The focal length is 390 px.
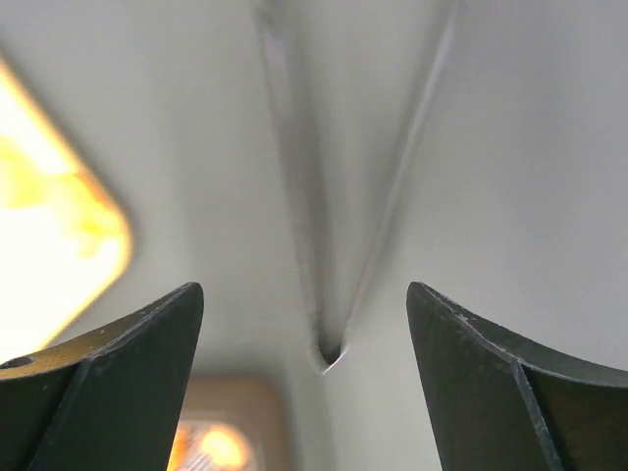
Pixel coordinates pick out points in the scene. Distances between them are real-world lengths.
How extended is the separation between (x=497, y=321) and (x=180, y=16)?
0.940 feet

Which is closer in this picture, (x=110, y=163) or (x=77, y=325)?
(x=110, y=163)

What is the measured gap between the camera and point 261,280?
0.267m

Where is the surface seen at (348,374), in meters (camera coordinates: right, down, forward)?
(0.024, 0.093, 0.263)

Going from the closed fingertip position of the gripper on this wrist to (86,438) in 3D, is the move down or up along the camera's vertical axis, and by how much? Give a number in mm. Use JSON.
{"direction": "down", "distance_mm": 18}

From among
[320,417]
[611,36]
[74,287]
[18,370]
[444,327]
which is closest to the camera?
[18,370]

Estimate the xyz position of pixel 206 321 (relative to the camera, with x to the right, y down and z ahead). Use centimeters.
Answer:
(-7.8, 6.0, 27.9)

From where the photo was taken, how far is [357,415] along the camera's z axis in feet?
0.872

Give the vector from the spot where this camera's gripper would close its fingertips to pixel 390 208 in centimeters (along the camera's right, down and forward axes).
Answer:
(5.2, -3.9, 9.4)

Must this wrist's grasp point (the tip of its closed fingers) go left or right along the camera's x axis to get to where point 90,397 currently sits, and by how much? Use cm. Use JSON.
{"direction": "left", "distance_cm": 3.9}

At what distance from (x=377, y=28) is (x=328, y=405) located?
0.817 ft

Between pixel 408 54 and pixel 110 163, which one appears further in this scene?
pixel 110 163

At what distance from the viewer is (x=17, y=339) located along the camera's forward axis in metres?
0.314

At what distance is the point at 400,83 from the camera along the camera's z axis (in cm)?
23.2

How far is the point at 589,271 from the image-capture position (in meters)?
0.225

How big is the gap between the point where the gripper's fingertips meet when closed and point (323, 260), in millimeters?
107

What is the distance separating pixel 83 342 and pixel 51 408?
0.027 meters

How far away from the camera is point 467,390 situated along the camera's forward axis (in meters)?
0.094

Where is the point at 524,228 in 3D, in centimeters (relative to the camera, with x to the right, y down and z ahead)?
(12.6, -0.6, 22.9)

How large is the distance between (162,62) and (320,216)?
151 millimetres

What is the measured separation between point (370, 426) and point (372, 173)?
0.567 ft

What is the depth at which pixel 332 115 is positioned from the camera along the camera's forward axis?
0.796 ft

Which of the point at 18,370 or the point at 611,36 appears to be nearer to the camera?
the point at 18,370

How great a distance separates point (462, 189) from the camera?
23.3cm

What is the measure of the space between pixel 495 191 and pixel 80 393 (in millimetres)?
227

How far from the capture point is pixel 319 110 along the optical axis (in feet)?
0.800

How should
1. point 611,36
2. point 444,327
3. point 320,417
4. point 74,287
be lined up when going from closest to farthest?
point 444,327
point 611,36
point 320,417
point 74,287
